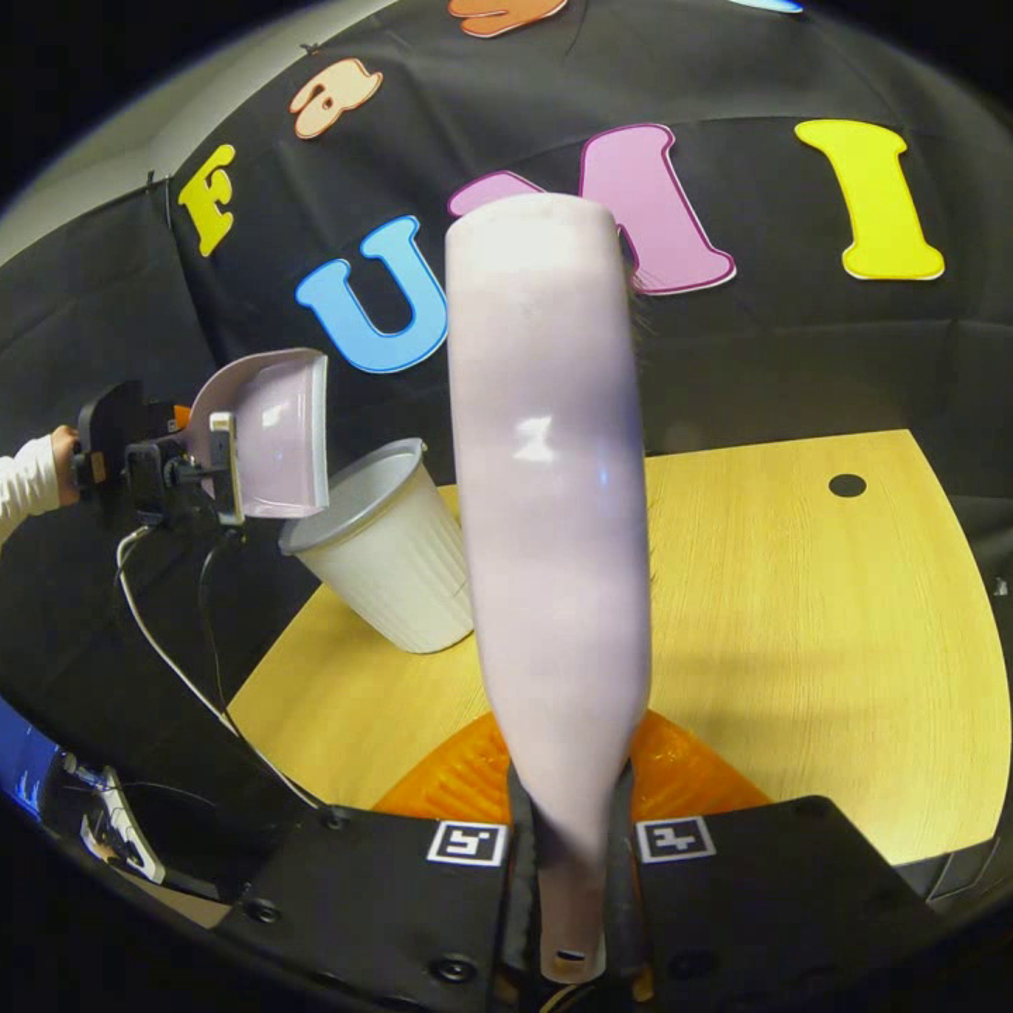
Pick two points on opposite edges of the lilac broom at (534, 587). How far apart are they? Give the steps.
Actual size ≈ 3.8 cm
Edges: (471, 593), (649, 579)
Size in the image = √((649 − 471)² + (593 − 579)²) = 179 px
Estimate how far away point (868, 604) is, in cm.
37.3
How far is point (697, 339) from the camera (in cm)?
58.8
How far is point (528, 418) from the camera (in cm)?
8.4
